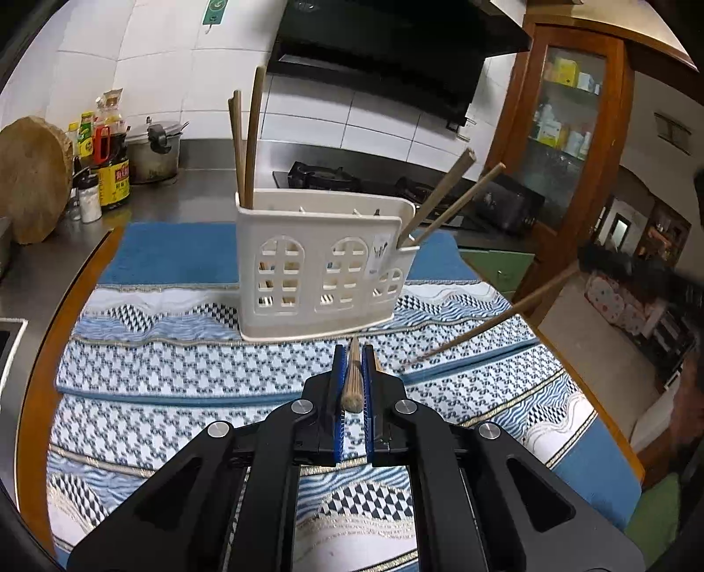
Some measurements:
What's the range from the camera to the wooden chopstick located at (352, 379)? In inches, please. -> 3.8in
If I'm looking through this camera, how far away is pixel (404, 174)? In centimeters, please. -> 116.0cm
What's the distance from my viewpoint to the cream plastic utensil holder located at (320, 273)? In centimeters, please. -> 24.8cm
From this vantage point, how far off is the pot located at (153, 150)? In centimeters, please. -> 54.3cm
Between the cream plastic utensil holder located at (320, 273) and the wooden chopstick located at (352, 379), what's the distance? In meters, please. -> 0.162m
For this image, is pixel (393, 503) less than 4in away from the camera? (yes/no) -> no
